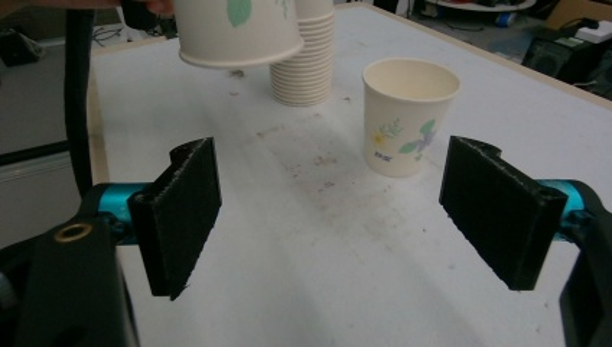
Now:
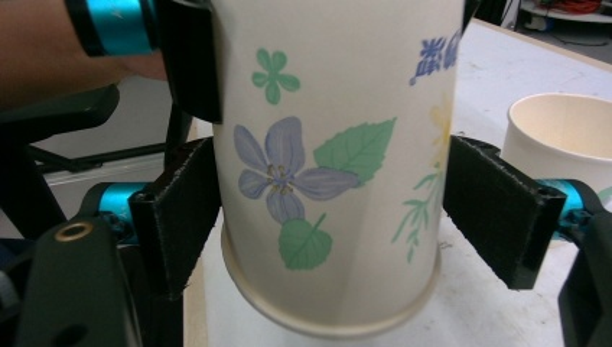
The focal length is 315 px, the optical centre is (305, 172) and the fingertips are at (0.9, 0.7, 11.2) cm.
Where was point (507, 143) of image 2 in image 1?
[365, 100]
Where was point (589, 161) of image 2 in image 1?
[412, 103]
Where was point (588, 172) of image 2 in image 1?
[413, 112]
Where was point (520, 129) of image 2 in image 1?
[368, 84]
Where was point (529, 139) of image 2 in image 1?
[374, 91]
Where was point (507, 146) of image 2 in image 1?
[365, 102]
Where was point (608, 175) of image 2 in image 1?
[426, 113]
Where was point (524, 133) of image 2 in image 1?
[371, 87]
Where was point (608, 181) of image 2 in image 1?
[428, 116]
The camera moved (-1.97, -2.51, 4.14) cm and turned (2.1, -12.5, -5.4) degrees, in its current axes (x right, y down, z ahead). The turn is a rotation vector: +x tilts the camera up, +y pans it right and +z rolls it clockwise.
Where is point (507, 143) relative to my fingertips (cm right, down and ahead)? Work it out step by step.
In image 1: (365, 100)
Lens distortion: small
With the camera's turn undone = (365, 100) rotated by (-2.1, 12.5, 5.4) degrees = (446, 117)
Shift in x = 446 − 507 = -61 px
Pixels from centre = 446 − 305 = 141 px
Depth = (focal length × move right − pixels from centre × move ahead) ÷ shift = (315 × (-1.97) − 141 × 4.14) ÷ (-61) = (-620.55 − 583.74) ÷ (-61) = -1204.29 ÷ (-61) = 19.7 cm
Right of the camera = (x − centre x) × depth ÷ focal length = (507 − 305) × 19.7 ÷ 315 = 12.6 cm
Down from the camera = (y − centre y) × depth ÷ focal length = (143 − 172) × 19.7 ÷ 315 = -1.8 cm
From the fingertips = (right, down, depth) − fingertips = (12.6, -1.8, 19.7) − (0.9, 0.7, 11.2) = (11.7, -2.5, 8.5) cm
Between the fingers? no
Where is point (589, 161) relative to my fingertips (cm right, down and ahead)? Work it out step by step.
In image 1: (412, 103)
Lens distortion: small
With the camera's turn undone = (412, 103) rotated by (-2.1, 12.5, 5.4) degrees = (501, 123)
Shift in x = 501 − 589 = -88 px
Pixels from centre = 501 − 305 = 196 px
Depth = (focal length × move right − pixels from centre × move ahead) ÷ shift = (315 × (-1.97) − 196 × 4.14) ÷ (-88) = (-620.55 − 811.44) ÷ (-88) = -1431.99 ÷ (-88) = 16.3 cm
Right of the camera ≈ 14.9 cm
Down from the camera ≈ -0.6 cm
From the fingertips = (right, down, depth) − fingertips = (14.9, -0.6, 16.3) − (0.9, 0.7, 11.2) = (14.0, -1.3, 5.1) cm
Between the fingers? no
